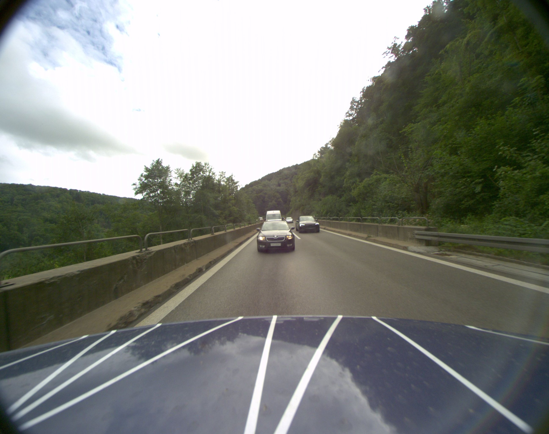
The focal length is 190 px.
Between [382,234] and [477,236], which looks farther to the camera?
[382,234]

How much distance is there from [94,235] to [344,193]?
63266 millimetres

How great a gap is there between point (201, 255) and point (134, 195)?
48.9m

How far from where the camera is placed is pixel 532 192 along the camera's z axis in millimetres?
6685

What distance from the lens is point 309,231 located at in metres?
20.4

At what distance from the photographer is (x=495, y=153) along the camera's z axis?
29.3 ft

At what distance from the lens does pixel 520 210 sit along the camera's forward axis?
8036 mm

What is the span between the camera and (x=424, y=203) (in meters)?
13.4

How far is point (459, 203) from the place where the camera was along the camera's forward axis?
10.5 metres

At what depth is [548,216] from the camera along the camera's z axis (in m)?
6.40

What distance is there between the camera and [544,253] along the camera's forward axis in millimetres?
4432

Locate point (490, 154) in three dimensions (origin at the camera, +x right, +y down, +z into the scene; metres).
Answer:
(10.63, -3.20, 9.56)

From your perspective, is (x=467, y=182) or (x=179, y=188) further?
(x=179, y=188)

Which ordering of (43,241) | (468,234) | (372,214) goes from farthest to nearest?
(43,241) → (372,214) → (468,234)

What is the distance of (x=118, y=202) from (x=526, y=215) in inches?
2515

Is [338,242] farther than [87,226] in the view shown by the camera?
No

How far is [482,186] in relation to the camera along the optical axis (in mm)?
9505

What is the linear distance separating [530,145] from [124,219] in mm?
63012

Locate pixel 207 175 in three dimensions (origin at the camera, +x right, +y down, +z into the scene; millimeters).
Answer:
(-19120, -12095, 54132)

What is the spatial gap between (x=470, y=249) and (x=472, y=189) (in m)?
5.35

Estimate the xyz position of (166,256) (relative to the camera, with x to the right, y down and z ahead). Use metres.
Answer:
(-2.95, 0.99, 5.20)

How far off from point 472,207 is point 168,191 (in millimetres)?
57598

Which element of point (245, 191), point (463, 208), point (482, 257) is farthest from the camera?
point (245, 191)
